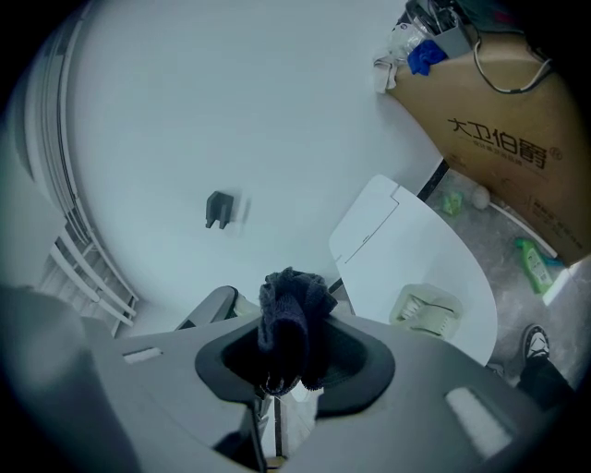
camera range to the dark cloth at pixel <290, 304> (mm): 86
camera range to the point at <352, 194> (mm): 667
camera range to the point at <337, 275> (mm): 1140
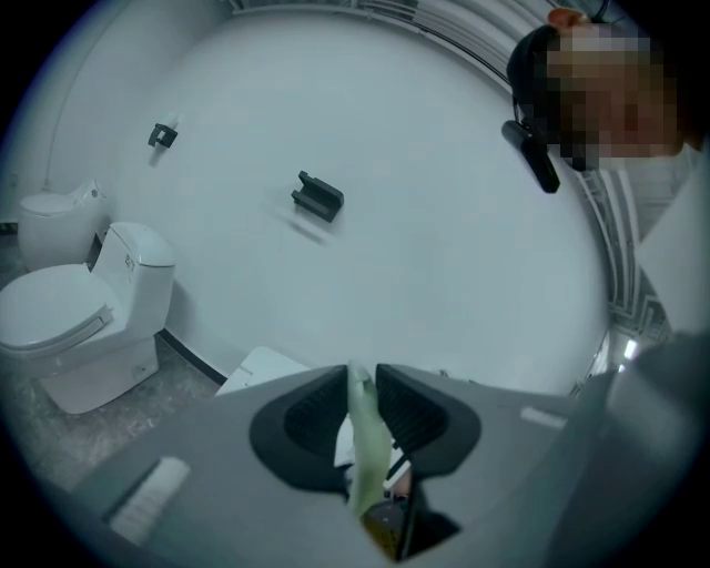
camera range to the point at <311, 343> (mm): 683
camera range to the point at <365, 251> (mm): 637
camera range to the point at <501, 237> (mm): 651
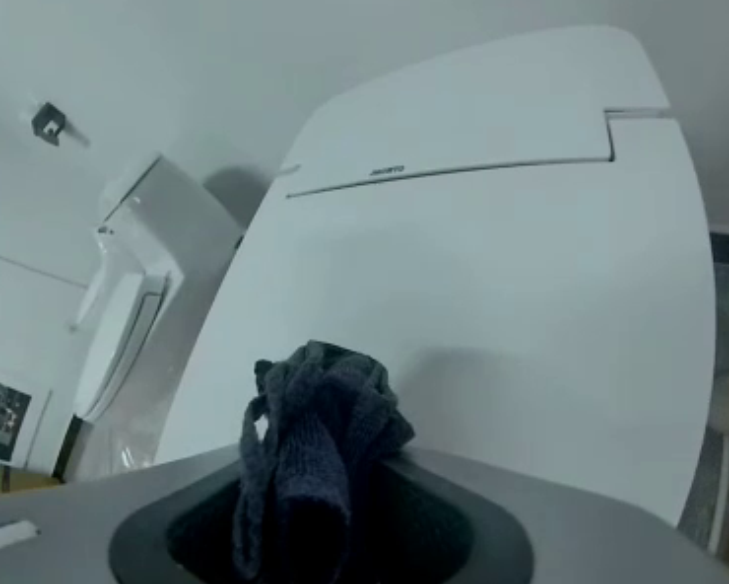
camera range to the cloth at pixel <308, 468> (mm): 74
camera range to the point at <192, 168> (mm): 888
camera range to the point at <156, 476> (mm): 61
